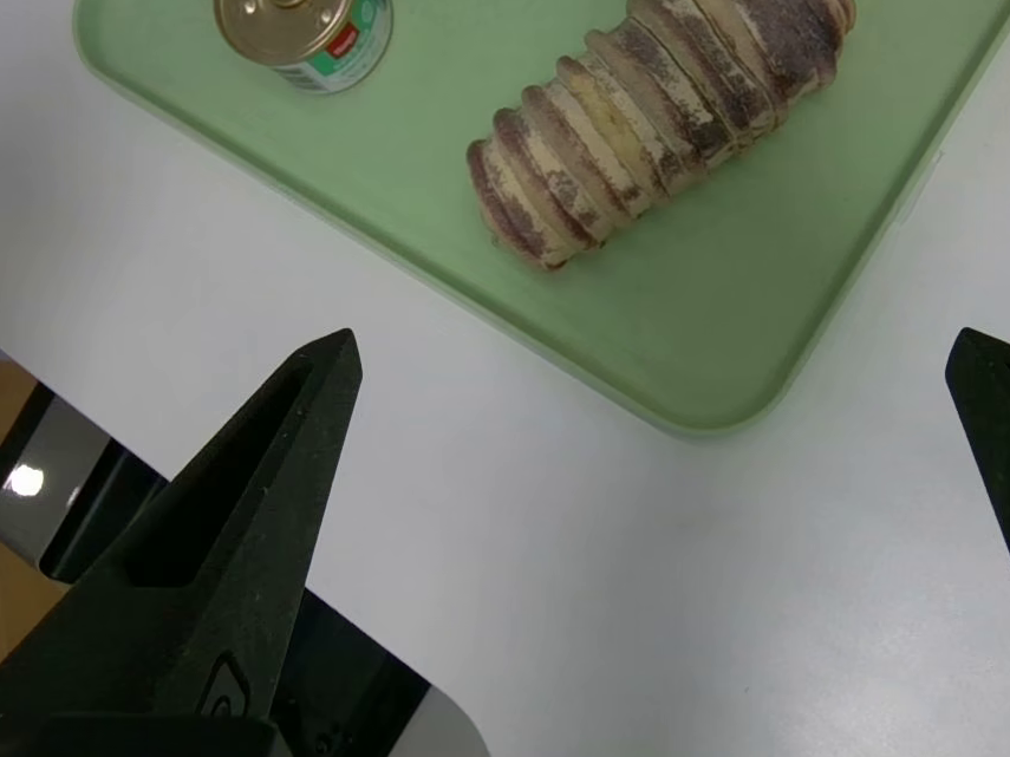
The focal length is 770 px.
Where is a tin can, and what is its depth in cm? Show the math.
Position in the image: (303, 6)
Endpoints: (217, 25), (391, 25)
Apparent span = 391 - 217 = 174 px
True span ≈ 7.1 cm
Distance from the camera = focal length × true span / apparent span = 770 × 7.1 / 174 = 31.4 cm
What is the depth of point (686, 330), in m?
0.299
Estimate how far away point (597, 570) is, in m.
0.304
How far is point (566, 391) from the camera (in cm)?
31.1
